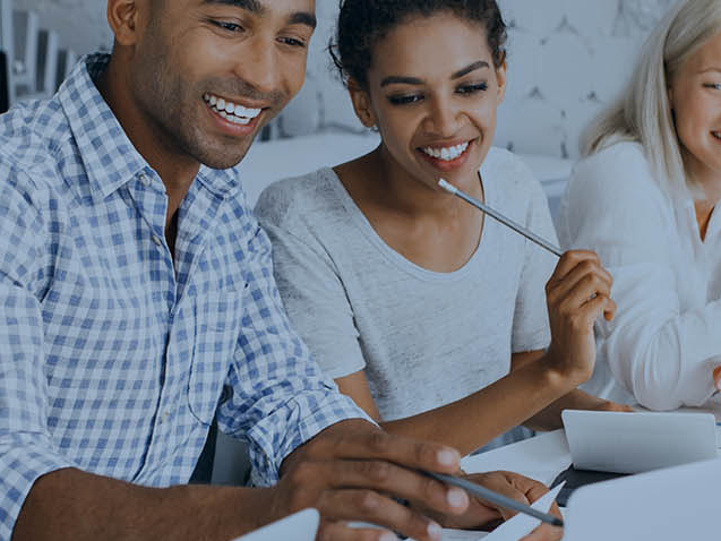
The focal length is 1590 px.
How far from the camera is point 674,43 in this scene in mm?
1936

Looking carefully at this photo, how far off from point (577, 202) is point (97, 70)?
2.22ft

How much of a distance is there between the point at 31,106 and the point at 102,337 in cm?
22

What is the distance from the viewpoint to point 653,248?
1.84 m

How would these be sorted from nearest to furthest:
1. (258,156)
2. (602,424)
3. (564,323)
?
(602,424) → (564,323) → (258,156)

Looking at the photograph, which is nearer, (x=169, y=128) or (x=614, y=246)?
(x=169, y=128)

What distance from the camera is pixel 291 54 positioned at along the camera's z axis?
144 centimetres

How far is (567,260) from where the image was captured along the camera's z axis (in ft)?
5.15

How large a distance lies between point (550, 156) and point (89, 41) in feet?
5.27

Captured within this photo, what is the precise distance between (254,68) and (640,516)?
0.69 meters

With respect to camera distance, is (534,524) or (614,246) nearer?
(534,524)

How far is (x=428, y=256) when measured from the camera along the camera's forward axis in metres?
1.77

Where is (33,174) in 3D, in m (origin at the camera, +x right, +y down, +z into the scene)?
(-0.27, -0.08, 1.30)

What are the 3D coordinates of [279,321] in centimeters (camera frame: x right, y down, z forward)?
(-8, 5, 154)

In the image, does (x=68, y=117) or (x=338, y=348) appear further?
(x=338, y=348)

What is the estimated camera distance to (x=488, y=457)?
4.99 feet

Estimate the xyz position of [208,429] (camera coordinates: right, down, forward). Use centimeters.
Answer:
(-15, 15, 154)

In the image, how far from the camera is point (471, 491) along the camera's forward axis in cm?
100

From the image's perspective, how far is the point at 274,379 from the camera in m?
1.50

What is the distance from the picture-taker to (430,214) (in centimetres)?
176

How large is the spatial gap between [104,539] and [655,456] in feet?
1.48

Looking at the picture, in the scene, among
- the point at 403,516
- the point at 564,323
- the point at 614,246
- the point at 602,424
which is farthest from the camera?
the point at 614,246

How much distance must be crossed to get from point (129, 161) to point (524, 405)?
1.59ft
